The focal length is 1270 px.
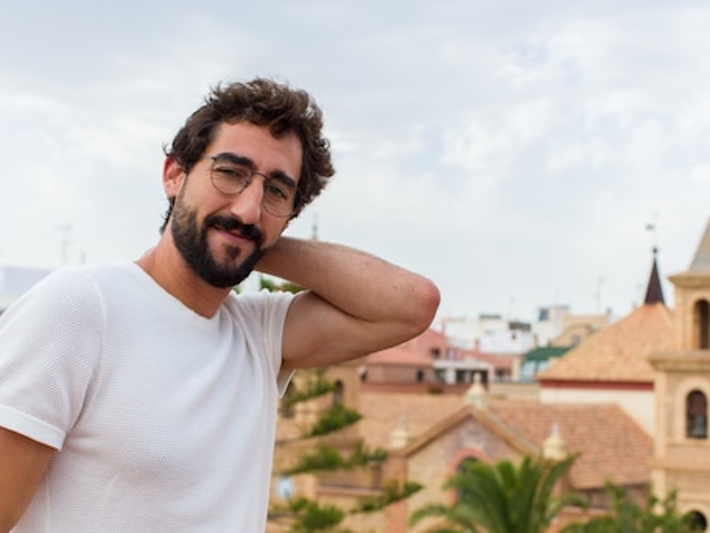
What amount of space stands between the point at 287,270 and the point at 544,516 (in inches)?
763

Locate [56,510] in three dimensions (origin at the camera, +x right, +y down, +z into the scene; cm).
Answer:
(-50, 40, 211)

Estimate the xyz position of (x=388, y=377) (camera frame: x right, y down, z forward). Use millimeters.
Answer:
(1529, 5083, 58153)

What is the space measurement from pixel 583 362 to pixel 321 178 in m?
35.1

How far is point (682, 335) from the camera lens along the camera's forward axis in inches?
1177

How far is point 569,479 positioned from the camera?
2855 centimetres

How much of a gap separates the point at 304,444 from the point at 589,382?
41.4 feet

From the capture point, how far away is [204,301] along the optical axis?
2.36 m

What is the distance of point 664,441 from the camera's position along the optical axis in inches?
1165

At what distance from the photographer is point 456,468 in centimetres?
2986

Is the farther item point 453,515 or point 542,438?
point 542,438

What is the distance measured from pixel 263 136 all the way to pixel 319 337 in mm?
505

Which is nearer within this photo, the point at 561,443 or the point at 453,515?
the point at 453,515

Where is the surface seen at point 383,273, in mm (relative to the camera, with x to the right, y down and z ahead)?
(60, 15, 2652)

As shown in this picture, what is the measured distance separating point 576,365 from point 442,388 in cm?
1995

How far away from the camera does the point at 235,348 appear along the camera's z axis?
2.41 metres

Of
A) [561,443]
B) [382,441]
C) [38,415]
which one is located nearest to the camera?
[38,415]

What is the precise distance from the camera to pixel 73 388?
209 centimetres

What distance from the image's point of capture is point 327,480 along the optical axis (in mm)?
32364

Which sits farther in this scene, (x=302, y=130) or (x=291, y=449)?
(x=291, y=449)

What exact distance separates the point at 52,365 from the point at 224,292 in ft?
1.41

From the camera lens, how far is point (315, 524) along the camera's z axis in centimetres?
2175

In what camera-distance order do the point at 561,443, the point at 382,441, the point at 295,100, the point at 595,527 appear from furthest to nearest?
the point at 382,441
the point at 561,443
the point at 595,527
the point at 295,100
